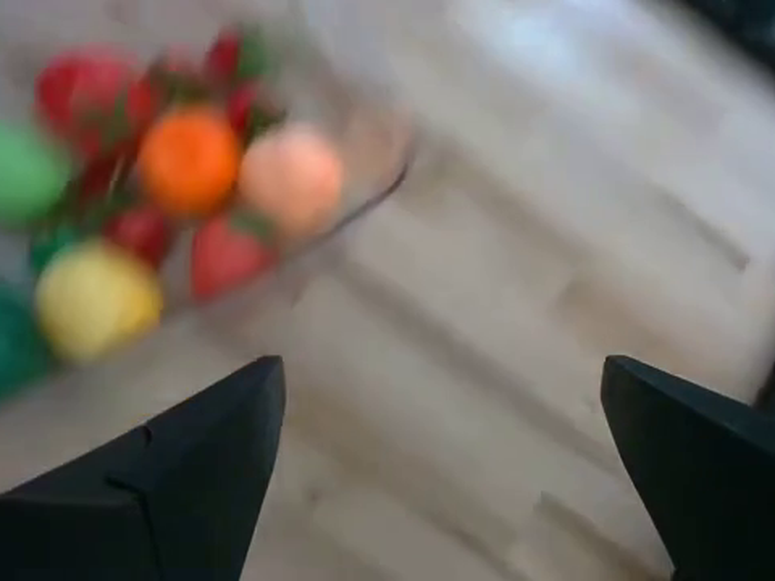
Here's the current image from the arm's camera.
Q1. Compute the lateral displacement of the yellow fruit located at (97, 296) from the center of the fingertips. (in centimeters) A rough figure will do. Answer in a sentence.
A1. The lateral move that lines the hand up with the yellow fruit located at (97, 296) is 15 centimeters to the left.

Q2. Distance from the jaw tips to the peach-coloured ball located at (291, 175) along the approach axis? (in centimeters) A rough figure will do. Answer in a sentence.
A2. The peach-coloured ball located at (291, 175) lies ahead of the gripper tips, along the gripper axis, by 18 centimeters.

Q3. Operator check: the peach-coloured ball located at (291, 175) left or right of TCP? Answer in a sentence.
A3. Relative to my fingers, the peach-coloured ball located at (291, 175) is on my left.

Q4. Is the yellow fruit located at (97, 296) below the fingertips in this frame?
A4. No.

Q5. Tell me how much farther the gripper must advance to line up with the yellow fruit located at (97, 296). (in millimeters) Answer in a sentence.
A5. Depth-wise, along the approach, the yellow fruit located at (97, 296) lies in front of the fingers by 127 millimeters.

